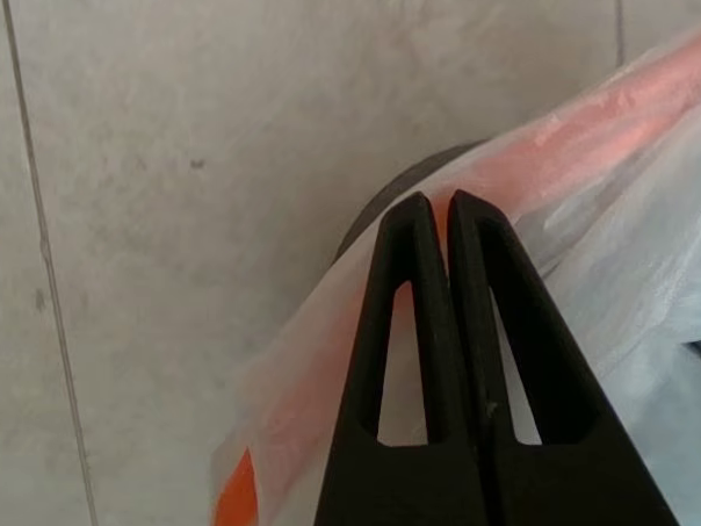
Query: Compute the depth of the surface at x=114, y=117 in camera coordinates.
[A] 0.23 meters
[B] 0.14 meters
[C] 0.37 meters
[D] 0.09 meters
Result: C
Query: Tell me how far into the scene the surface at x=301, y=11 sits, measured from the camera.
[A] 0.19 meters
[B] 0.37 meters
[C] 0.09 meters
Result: B
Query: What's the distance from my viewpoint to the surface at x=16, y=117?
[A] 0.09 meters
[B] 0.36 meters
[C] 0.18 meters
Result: B
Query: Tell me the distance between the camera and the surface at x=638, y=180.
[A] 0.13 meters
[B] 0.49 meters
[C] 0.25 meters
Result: A
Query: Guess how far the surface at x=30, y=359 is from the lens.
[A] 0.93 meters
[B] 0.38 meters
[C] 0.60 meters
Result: B
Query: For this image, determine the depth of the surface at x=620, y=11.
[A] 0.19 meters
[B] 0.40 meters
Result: B
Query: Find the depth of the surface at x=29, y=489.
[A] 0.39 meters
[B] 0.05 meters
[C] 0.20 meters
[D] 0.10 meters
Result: A
